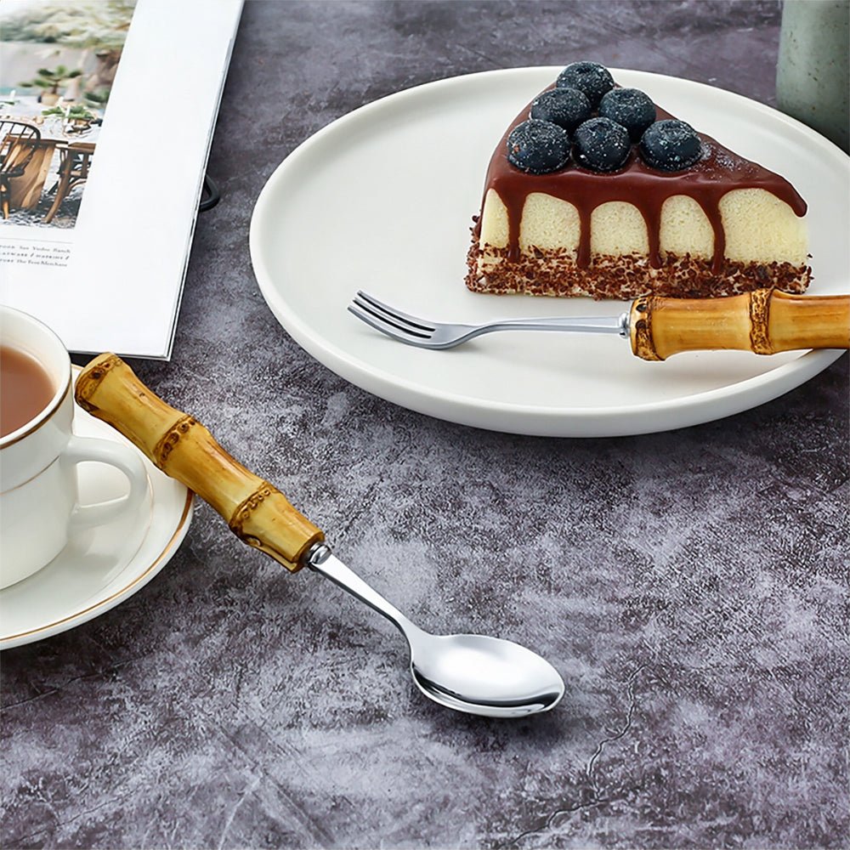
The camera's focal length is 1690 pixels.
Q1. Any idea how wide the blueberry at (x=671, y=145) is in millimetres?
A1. 18 millimeters

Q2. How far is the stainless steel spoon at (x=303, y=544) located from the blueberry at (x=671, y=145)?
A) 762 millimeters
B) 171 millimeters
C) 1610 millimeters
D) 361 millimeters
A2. B)

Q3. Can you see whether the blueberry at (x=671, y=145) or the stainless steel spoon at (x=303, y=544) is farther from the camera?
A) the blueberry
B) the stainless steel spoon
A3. A)

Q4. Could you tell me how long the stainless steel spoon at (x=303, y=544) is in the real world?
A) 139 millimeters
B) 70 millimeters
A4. A)

